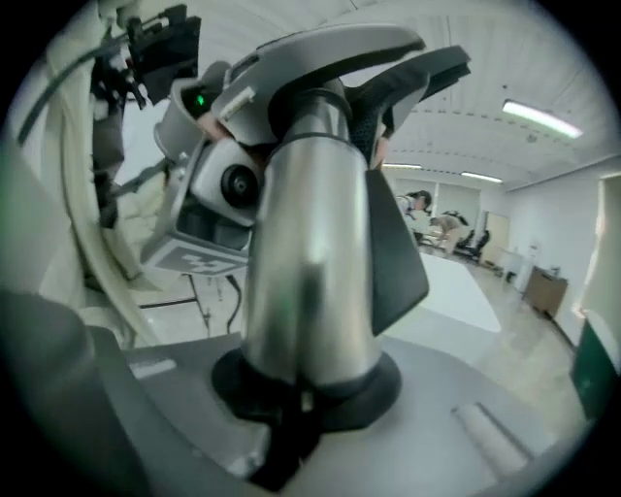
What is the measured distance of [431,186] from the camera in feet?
14.188

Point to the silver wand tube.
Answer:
(310, 261)

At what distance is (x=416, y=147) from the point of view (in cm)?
284.7

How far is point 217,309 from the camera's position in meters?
1.233

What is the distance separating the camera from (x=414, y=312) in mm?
703

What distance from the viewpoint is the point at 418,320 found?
0.692 meters

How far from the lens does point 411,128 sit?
2.144 metres

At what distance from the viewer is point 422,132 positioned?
2143mm

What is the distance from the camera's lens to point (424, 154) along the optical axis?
309.7cm
